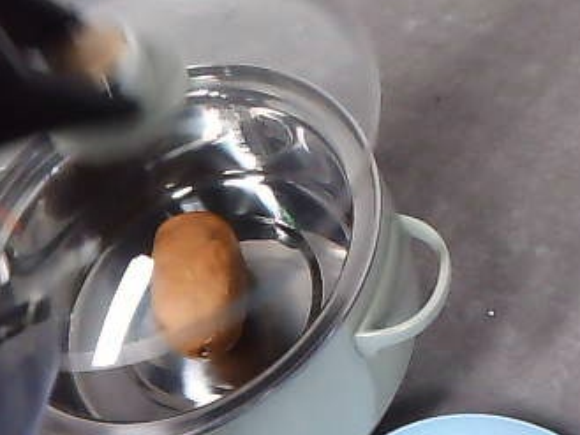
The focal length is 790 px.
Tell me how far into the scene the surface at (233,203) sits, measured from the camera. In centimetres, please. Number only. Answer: 54.1
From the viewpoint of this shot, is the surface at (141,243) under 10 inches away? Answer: no
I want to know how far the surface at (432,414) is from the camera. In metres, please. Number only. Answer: 0.471
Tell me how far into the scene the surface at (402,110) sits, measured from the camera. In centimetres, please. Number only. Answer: 60.0
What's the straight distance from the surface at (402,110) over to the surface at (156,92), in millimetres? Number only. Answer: 256
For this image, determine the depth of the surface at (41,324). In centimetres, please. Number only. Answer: 12.2
